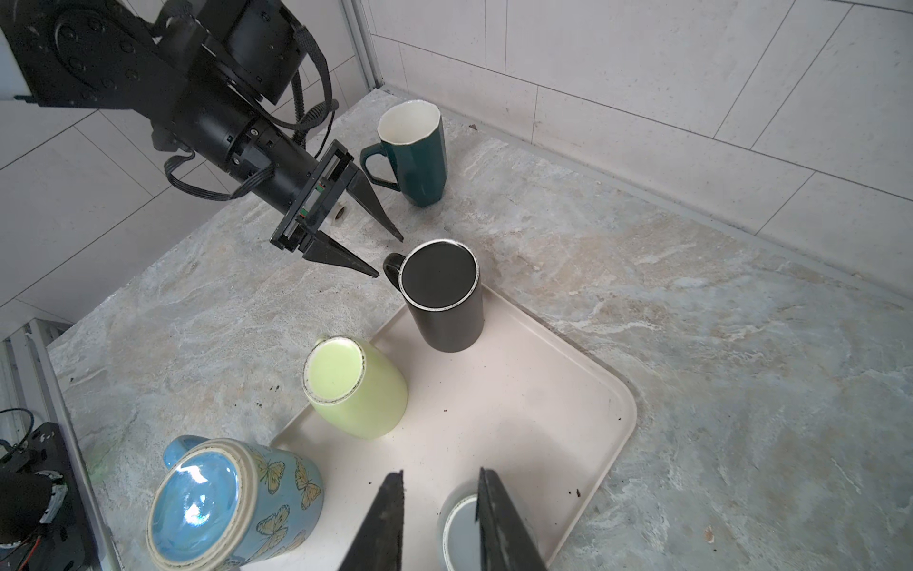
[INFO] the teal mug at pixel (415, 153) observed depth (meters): 0.403
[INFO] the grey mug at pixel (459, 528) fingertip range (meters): 0.144
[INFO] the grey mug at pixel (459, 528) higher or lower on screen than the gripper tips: lower
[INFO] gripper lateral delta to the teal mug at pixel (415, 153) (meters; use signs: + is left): +0.027
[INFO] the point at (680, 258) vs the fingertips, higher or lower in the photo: higher
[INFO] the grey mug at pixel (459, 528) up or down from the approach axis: down
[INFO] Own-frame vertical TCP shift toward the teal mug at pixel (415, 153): up
